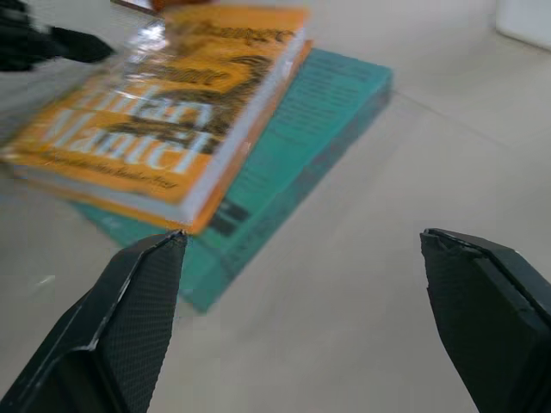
Input: Depth of the teal book @ (293,146) from the viewer? [mm] Leave out the unit.
Output: 229
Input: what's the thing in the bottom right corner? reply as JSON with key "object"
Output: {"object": "black gripper finger"}
Input: Of the surface at (428,126) and the surface at (271,298), which is a longer way from the camera?
Output: surface at (428,126)
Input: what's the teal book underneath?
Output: It's under the orange Hilary Mantel book.
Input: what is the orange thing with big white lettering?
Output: It's a book with Hilary Mantel's name on the cover.
